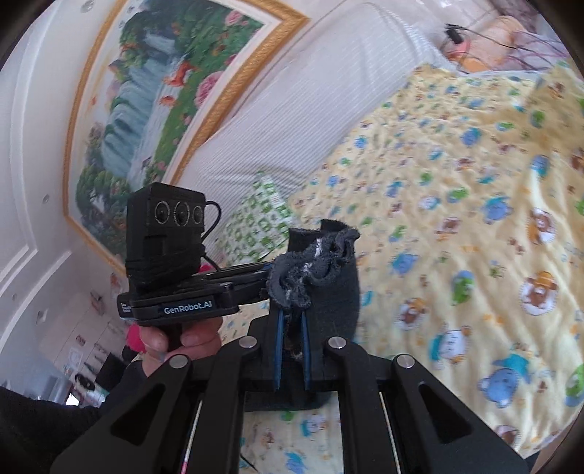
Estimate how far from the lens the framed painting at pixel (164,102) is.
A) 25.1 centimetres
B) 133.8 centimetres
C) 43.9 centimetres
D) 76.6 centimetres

D)

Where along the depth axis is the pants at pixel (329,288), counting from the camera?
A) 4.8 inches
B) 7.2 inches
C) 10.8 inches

A)

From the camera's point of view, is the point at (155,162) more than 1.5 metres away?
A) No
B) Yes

A)

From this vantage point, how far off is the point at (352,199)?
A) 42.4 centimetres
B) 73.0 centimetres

A)

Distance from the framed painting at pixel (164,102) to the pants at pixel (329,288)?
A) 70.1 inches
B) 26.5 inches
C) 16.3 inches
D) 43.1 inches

D)

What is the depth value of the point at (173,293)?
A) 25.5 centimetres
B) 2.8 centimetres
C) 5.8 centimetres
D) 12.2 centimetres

D)

